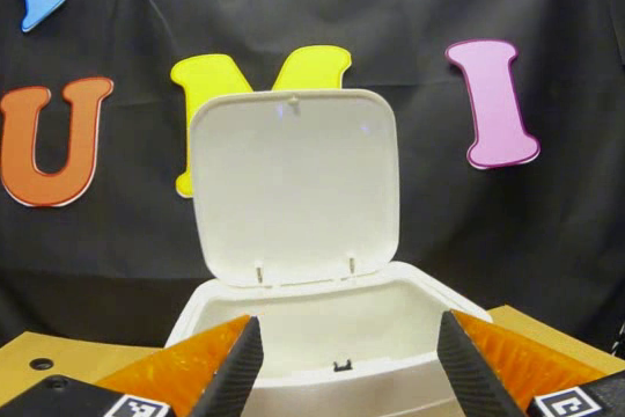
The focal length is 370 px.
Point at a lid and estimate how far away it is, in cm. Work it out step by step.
Position in the image: (292, 147)
Edges: (193, 192), (398, 182)
Size in pixels = sqrt((398 - 193)**2 + (192 - 182)**2) = 205 px
True size ~ 18.1 cm
Distance from the camera = focal length * true size / size in pixels = 370 * 18.1 / 205 = 32.7 cm
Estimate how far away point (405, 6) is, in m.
0.710
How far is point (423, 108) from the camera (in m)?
0.709
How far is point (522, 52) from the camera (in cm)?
70.8
